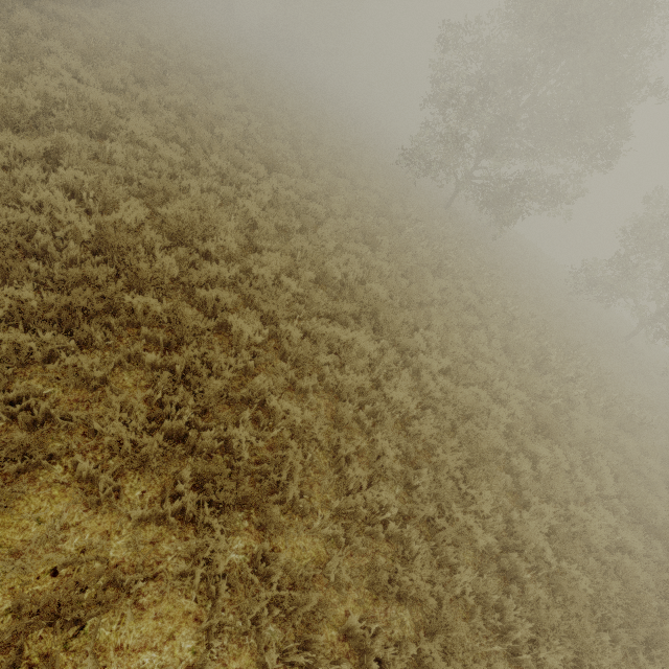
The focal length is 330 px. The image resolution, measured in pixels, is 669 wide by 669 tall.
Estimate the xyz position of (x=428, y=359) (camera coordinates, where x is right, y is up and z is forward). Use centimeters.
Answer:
(212, -56, 756)

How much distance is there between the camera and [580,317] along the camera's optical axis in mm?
20297

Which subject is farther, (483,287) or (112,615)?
(483,287)

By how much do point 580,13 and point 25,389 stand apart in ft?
74.3

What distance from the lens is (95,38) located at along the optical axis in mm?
11125

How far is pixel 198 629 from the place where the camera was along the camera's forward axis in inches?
115

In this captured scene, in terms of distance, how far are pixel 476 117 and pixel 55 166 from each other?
798 inches

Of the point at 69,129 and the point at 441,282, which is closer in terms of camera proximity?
the point at 69,129

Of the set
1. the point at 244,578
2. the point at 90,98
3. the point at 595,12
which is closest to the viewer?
the point at 244,578

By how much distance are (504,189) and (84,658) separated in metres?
23.0

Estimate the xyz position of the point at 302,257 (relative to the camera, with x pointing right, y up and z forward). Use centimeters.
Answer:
(-83, 199, 866)

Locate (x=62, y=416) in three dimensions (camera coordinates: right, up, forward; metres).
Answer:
(-2.97, -0.90, 3.65)

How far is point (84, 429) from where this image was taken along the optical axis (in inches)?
147

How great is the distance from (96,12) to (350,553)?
2210 cm

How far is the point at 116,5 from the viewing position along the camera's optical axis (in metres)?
17.0

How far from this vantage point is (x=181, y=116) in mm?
11156

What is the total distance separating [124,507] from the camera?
129 inches

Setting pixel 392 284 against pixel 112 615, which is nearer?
pixel 112 615

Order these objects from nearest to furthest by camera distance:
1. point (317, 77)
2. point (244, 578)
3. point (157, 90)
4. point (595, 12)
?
point (244, 578)
point (157, 90)
point (595, 12)
point (317, 77)

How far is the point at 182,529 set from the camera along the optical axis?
3.24 meters

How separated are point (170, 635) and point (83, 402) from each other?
2571 mm

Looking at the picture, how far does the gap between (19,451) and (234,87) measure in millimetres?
19704

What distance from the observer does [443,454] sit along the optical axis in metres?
5.48
